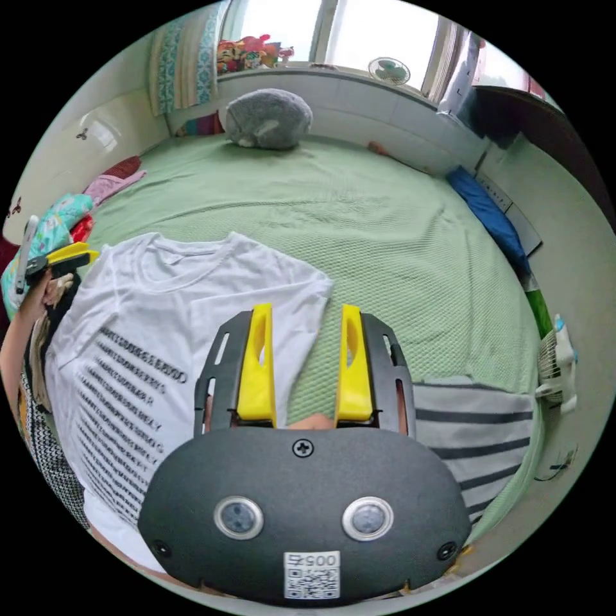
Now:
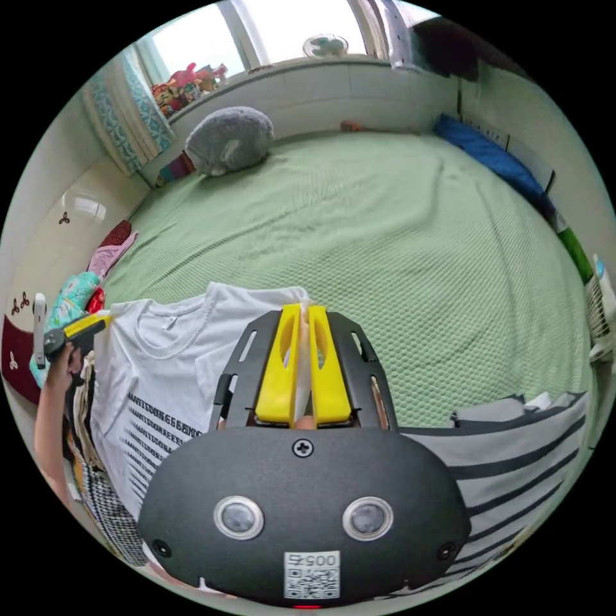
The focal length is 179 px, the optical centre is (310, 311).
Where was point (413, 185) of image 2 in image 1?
[415, 215]
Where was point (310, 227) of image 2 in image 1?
[326, 219]
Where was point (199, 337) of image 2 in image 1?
[208, 277]
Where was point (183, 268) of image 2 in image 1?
[196, 215]
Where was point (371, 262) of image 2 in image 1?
[372, 259]
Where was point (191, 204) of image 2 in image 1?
[211, 162]
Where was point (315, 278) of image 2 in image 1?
[327, 257]
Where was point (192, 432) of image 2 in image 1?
[173, 373]
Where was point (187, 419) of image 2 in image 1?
[171, 357]
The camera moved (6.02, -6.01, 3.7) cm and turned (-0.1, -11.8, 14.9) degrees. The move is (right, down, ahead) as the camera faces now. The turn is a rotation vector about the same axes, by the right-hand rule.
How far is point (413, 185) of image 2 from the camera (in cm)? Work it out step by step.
Same point in image 1: (415, 215)
Lens distortion: too large to triangulate
Estimated depth ≈ 35.0 cm
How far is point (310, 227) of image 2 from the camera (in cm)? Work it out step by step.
Same point in image 1: (326, 219)
Lens distortion: too large to triangulate
Estimated depth ≈ 34.2 cm
